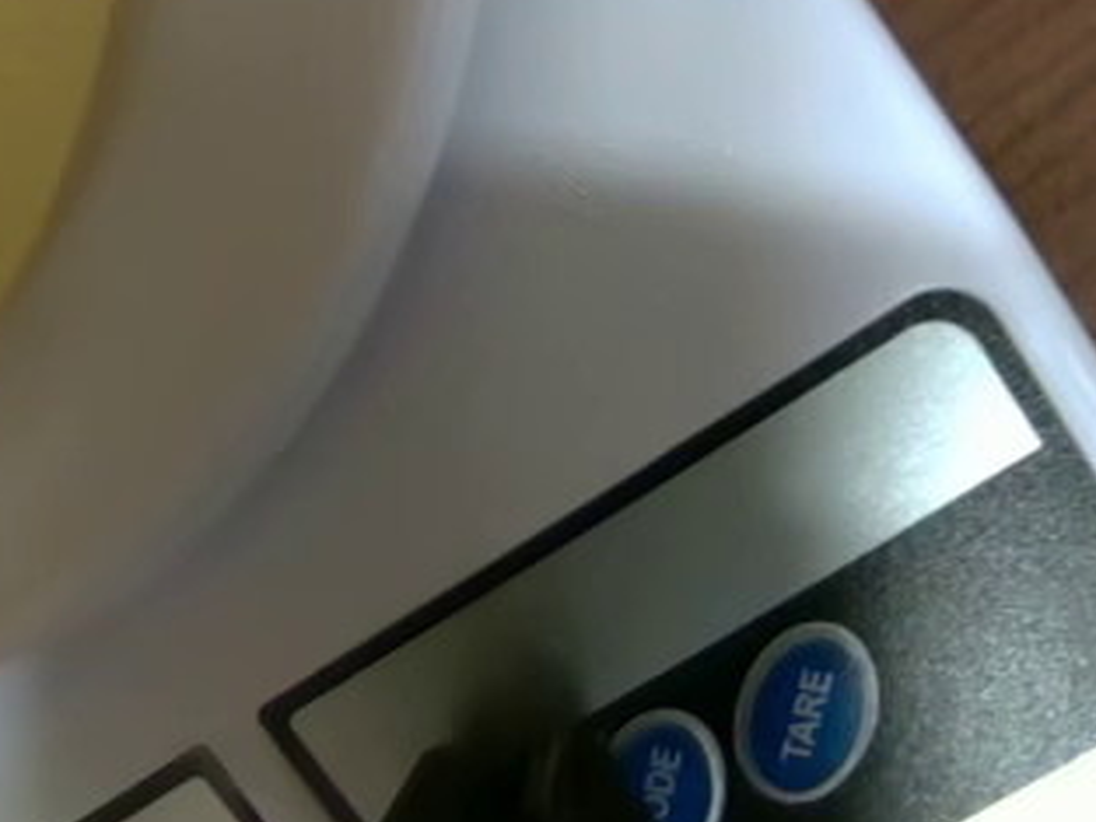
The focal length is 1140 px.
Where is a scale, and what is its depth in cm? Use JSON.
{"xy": [723, 477], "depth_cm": 8.9}
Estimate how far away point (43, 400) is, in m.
0.09
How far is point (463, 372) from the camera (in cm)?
9.1
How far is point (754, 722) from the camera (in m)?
0.09
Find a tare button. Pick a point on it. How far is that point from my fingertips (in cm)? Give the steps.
Where the fingertips would meet: pixel (507, 811), depth: about 9.5 cm
Tare button: pixel (807, 708), depth: about 9.1 cm
Ahead = object depth - fingertip depth = 9.1 - 9.5 = -0.4 cm
Right of the fingertips: about 2.4 cm
Down from the fingertips: about -1.0 cm
Total distance = sqrt(ahead^2 + right^2 + down^2) = sqrt((-0.4)^2 + 2.4^2 + (-1.0)^2) = 2.6 cm
